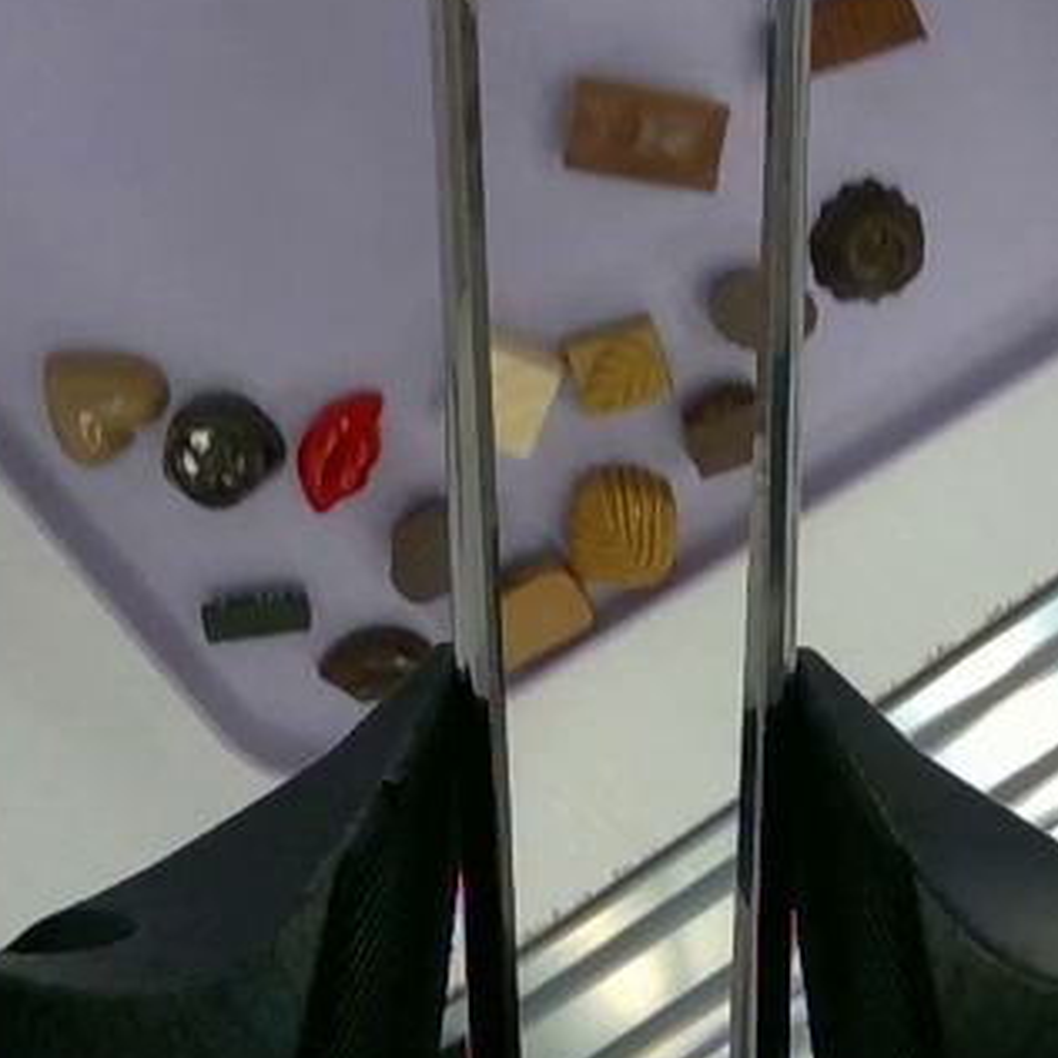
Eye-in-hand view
Input: Imagine arms parked at each side of the frame. Which arm, left or right, would need to stretch more to reach the tray at pixel 118,112? Answer in JSON.
Output: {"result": "right"}
Input: The tray at pixel 118,112 would end up on which side, left or right, if the picture were turned through 360°? Answer in JSON.
Output: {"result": "left"}
